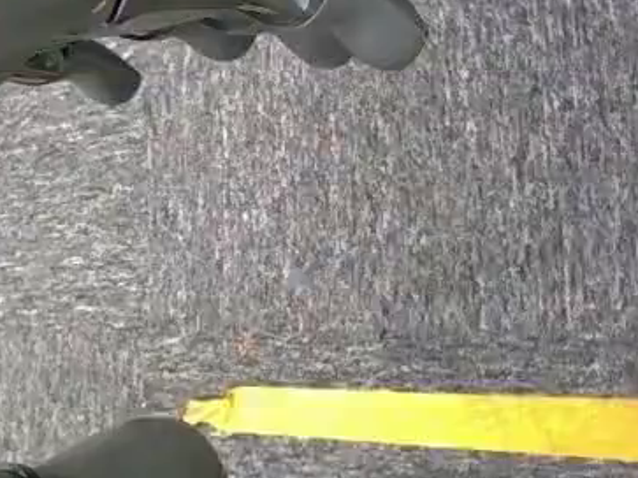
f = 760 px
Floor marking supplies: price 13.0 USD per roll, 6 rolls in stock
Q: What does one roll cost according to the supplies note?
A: 13.0 USD
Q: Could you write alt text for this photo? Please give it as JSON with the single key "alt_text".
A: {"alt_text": "Dark robotic fingers above a grey flecked carpet with a strip of yellow tape along the bottom."}
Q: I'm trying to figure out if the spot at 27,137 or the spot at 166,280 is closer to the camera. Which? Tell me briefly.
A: Closer: the spot at 166,280
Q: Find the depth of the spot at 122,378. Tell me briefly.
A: The spot at 122,378 sits about 812 mm away.
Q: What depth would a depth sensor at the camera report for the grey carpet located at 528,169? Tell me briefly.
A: Roughly 625 mm.
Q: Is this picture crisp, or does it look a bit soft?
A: A bit soft and grainy
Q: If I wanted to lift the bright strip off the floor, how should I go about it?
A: Peel it slowly from the crumpled end
